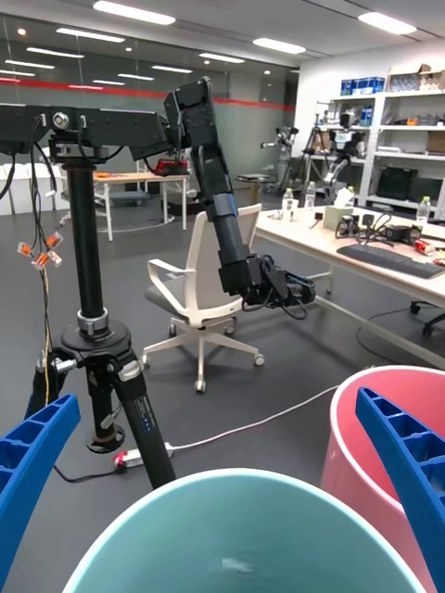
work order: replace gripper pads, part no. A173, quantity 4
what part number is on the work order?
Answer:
A173
What's the z-distance of the blue bin at (212, 529) from the camera?
Answer:
22 centimetres
In terms of distance from the camera, does point (133, 546) exceed point (320, 424)? Yes or no?
Answer:
no
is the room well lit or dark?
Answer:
well lit, with bright ceiling lights
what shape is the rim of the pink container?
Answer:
round
So how far away from us is point (41, 175) in this picture?
Answer:
565 centimetres
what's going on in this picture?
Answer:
it's an indoor lab or office with a black robot arm on a tripod stand, a white office chair, a cluttered desk, and two open containers up close between blue gripper fingers.
